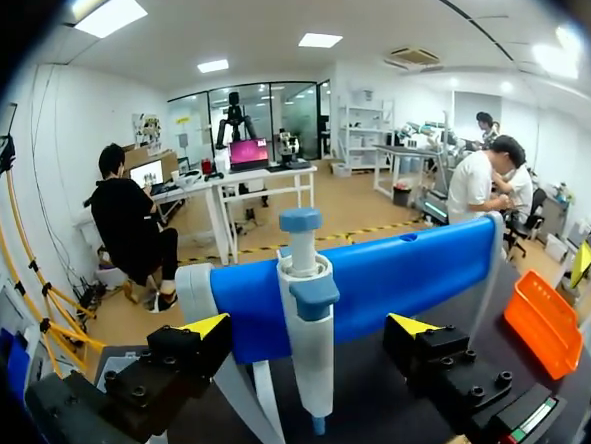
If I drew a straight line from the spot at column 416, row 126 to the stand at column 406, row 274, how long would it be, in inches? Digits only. 114.9
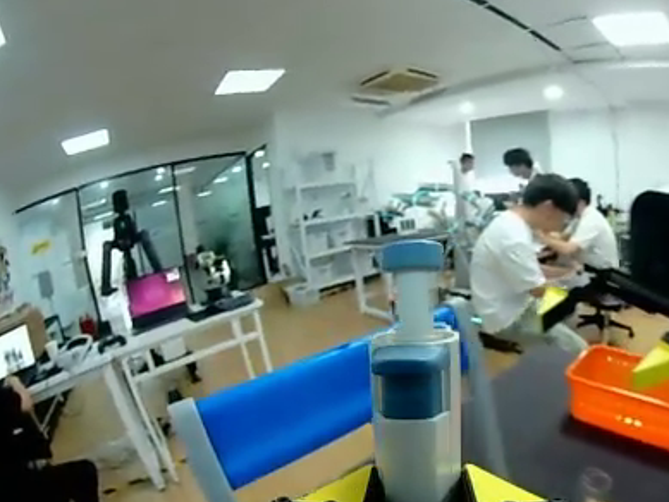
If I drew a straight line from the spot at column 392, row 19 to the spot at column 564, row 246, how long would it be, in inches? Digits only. 86.2
